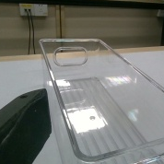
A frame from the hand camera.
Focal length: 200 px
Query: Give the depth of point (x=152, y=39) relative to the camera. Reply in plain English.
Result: 1923 mm from the camera.
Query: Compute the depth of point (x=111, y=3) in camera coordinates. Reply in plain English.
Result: Depth: 1217 mm.
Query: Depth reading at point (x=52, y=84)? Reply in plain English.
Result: That's 194 mm.
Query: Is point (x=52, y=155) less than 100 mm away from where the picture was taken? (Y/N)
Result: N
